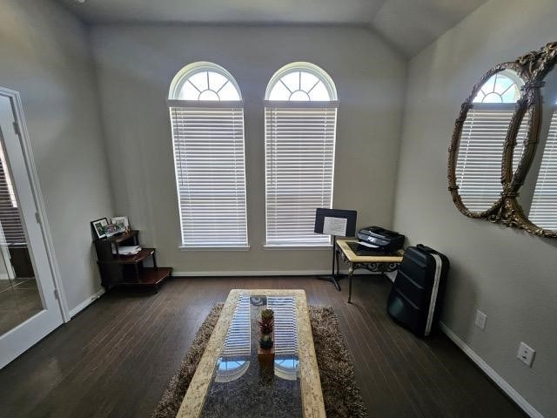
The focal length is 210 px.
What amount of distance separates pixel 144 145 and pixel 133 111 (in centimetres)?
40

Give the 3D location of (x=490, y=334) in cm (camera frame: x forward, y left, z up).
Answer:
(152, -153, -91)

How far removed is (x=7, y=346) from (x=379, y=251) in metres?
3.38

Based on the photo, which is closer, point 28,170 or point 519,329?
point 519,329

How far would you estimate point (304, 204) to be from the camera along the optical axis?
110 inches

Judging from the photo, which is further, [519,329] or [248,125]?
[248,125]

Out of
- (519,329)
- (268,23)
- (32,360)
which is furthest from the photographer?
(268,23)

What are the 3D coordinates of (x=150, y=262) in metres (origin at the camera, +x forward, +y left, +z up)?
(2.90, 1.77, -0.74)

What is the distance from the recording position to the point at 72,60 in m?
2.20

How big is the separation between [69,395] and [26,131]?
2.08m

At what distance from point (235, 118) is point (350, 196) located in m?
1.74

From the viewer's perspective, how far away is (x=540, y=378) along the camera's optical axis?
1230 millimetres

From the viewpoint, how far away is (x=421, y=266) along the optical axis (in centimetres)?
182

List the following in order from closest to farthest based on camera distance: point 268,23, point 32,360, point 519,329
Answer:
point 519,329 → point 32,360 → point 268,23

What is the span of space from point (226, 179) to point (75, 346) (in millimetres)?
2097

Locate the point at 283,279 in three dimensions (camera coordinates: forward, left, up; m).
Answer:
(2.82, -0.06, -0.95)

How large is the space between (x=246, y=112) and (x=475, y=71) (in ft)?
6.90

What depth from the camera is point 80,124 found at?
227 centimetres

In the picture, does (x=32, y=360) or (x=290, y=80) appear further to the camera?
(x=290, y=80)

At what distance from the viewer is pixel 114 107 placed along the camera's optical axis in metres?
2.50

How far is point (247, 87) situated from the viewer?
2.48 meters

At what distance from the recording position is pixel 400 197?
2.61 meters

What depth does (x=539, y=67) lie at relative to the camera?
1.21m
